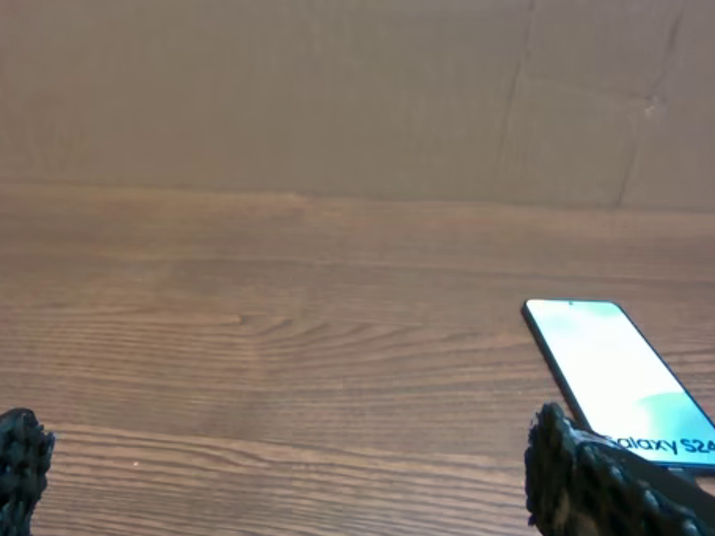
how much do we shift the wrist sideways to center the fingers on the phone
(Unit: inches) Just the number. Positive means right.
8.4
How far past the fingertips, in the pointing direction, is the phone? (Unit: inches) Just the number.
7.0
